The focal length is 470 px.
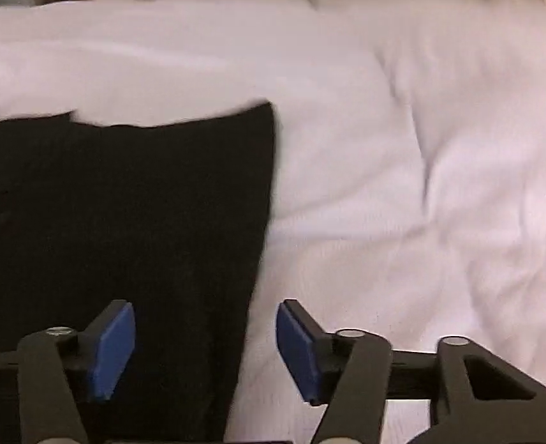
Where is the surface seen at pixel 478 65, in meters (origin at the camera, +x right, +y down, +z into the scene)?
(0.278, -0.202, 0.568)

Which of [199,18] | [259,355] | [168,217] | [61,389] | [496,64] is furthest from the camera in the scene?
[199,18]

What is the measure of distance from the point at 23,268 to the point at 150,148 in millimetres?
187

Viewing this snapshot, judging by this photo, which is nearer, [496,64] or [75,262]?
[75,262]

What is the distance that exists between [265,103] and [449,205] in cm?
24.1

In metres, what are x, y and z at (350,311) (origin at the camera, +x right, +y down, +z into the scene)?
(0.051, 0.057, 0.303)

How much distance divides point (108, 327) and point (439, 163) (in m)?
0.390

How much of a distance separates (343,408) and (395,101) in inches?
21.26

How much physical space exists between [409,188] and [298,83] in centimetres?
24.7

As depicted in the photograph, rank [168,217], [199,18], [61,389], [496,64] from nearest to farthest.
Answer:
[61,389] < [168,217] < [496,64] < [199,18]

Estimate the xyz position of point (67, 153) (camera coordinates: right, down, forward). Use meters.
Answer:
(-0.194, -0.065, 0.420)

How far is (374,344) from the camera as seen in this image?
0.097 metres

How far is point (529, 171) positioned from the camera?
38.8 centimetres

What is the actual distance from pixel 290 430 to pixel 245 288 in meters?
0.104

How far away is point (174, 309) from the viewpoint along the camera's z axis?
0.269m

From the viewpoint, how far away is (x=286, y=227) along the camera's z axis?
1.201 feet

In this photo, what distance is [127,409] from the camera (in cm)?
20.9

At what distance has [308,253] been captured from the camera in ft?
1.129

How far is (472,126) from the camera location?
0.467 metres

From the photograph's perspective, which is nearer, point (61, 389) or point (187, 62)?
point (61, 389)

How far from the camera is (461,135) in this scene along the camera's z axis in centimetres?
46.0

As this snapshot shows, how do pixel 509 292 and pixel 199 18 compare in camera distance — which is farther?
pixel 199 18

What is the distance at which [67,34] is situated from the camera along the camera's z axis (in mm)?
704
